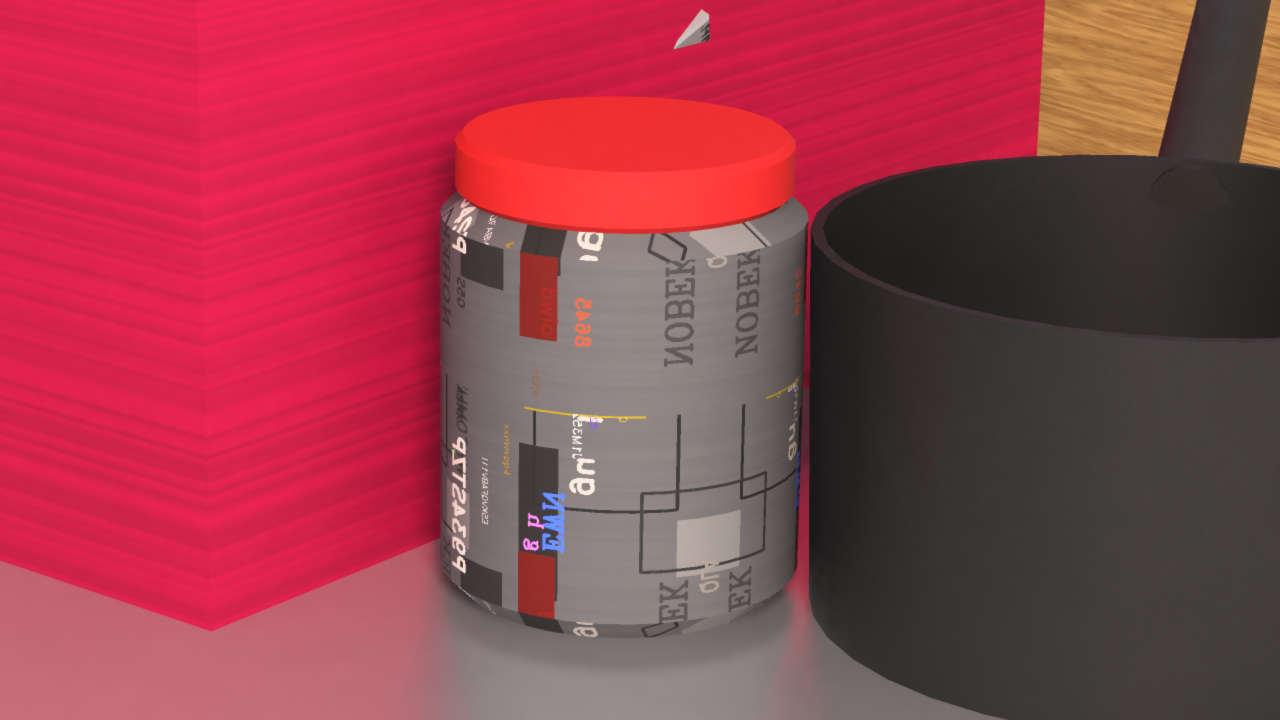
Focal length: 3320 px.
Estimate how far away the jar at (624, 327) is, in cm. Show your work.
Real size ≈ 13.7 cm
Endpoints: (624, 97), (624, 637)
Apparent size = 637 - 97 = 540 px
Depth = focal length × real size / apparent size = 3320 × 13.7 / 540 = 84.2 cm
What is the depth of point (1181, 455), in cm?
72.7
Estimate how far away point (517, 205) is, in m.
0.776
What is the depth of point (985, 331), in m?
0.734
